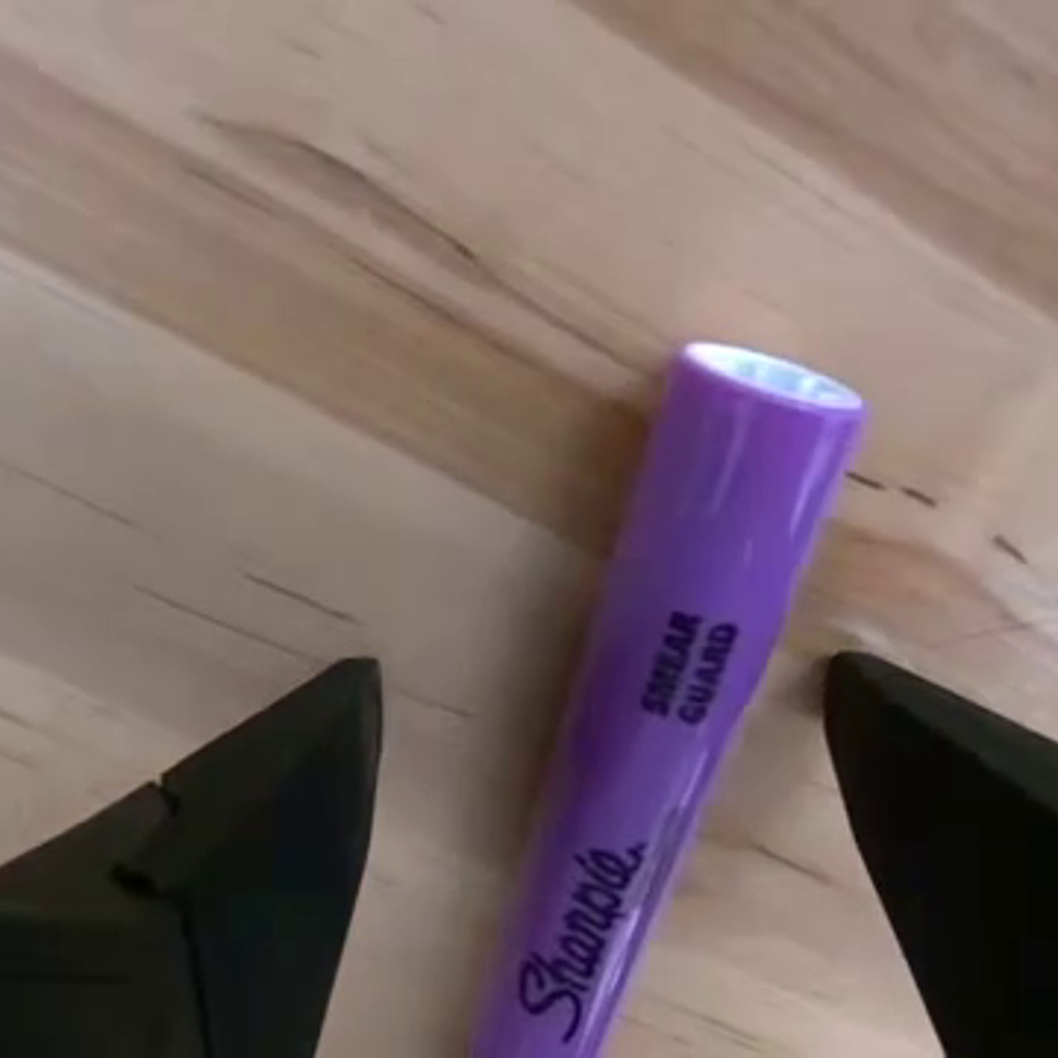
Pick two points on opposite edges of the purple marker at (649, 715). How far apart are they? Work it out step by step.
Physical span ≈ 1.6 cm
Edge pixels: (575, 691), (731, 742)
Span in pixels = √((731 − 575)² + (742 − 691)²) = 164 px
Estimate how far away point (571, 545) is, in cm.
10.1
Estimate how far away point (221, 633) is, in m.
0.105
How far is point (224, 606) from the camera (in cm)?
10.3
